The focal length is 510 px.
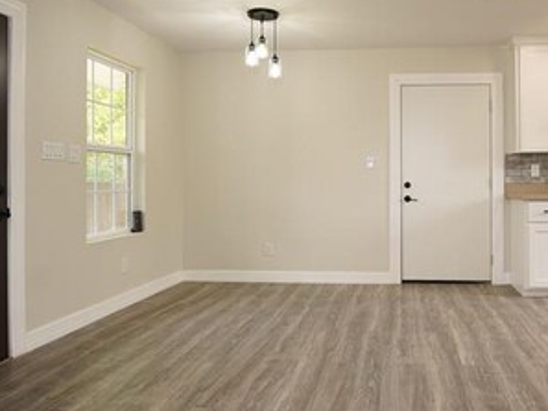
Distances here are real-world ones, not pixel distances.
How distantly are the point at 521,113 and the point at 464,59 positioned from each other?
0.83m

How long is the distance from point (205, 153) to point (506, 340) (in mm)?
3505

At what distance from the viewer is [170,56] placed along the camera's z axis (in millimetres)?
5307

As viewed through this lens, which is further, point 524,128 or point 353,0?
point 524,128

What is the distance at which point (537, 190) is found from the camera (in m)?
4.73

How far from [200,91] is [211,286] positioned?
2.04m

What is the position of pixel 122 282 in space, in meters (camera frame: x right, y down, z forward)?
(-1.22, 0.63, 4.55)

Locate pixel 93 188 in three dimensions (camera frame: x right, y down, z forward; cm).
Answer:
(-139, -15, 428)

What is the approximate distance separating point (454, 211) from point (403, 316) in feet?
5.06

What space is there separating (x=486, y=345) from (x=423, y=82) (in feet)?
9.25

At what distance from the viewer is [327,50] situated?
5178 mm

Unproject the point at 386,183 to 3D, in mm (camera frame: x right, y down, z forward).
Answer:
(1171, -237, 5136)

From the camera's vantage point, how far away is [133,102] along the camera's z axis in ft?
15.9

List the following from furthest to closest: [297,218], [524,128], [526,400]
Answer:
[297,218] → [524,128] → [526,400]

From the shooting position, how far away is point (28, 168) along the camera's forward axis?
136 inches

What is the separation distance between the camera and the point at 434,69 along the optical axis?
16.4 feet

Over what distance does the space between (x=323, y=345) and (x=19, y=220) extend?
2.04 metres

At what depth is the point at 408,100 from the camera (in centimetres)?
507

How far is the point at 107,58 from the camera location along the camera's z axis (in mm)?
4315

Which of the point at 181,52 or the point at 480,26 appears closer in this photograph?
the point at 480,26

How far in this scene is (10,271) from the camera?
11.1ft

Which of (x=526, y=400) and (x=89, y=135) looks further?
(x=89, y=135)

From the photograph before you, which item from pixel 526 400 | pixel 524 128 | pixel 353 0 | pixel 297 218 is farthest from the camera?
pixel 297 218
